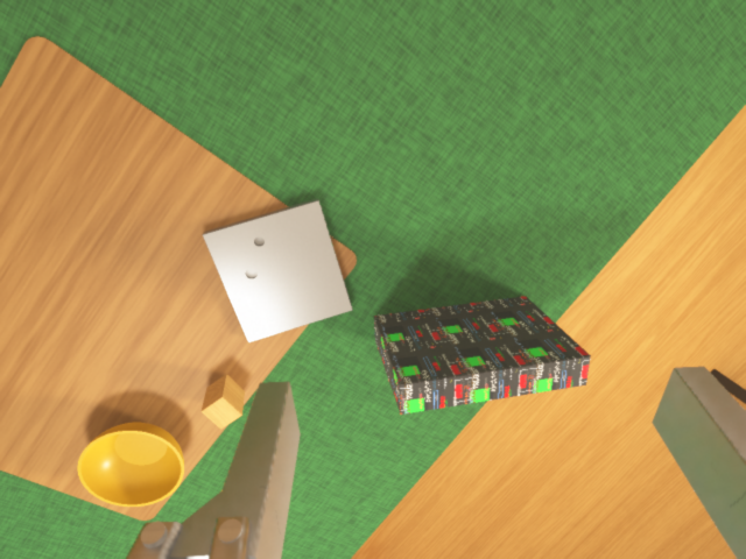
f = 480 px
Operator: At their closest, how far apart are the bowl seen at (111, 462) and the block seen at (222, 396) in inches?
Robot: 1.9 in
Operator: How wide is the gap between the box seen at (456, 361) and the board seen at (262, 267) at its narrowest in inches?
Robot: 1.1 in
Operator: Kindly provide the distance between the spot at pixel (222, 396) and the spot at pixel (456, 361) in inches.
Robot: 9.0 in
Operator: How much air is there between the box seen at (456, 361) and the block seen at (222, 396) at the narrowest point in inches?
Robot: 5.9 in
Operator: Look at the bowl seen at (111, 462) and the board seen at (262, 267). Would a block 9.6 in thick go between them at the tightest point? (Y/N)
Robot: N
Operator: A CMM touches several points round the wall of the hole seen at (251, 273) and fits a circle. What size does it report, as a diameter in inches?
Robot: 0.4 in
